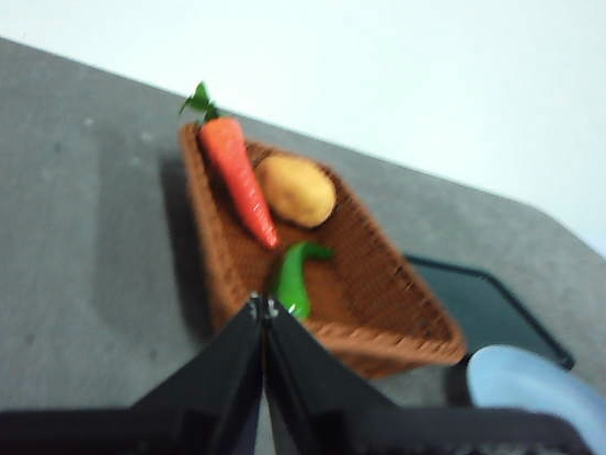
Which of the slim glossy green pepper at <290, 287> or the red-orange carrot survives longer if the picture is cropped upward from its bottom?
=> the red-orange carrot
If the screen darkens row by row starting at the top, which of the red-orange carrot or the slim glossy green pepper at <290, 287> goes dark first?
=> the red-orange carrot
